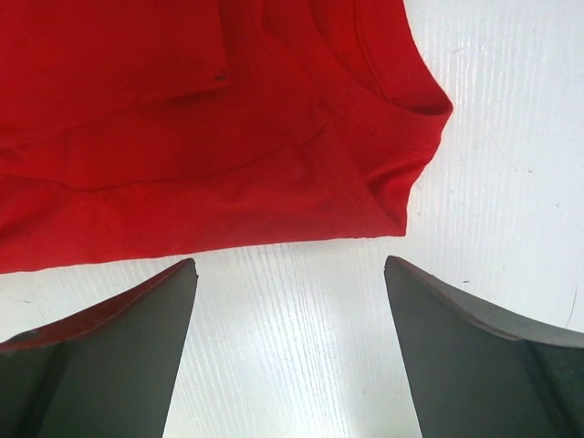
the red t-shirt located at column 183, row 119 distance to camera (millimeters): 182
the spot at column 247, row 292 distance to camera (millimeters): 238
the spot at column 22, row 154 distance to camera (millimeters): 182
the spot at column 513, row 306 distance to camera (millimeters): 265
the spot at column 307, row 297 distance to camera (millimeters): 244
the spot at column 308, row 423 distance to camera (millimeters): 298
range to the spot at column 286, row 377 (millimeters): 273
